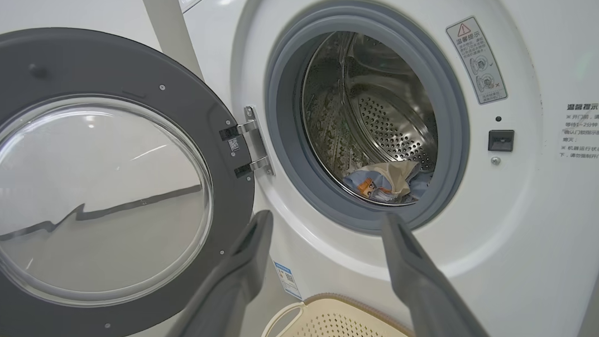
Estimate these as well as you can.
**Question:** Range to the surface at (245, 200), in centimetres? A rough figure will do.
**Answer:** ~52 centimetres.

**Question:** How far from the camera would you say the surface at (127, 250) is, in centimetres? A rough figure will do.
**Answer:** ~44 centimetres.

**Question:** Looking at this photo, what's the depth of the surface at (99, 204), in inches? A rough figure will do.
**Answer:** ~16 inches.

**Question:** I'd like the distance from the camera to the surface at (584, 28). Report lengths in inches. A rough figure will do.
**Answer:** ~7 inches.

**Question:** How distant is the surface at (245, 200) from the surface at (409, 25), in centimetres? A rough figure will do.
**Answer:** ~39 centimetres.

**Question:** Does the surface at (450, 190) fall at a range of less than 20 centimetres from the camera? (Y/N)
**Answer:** N.

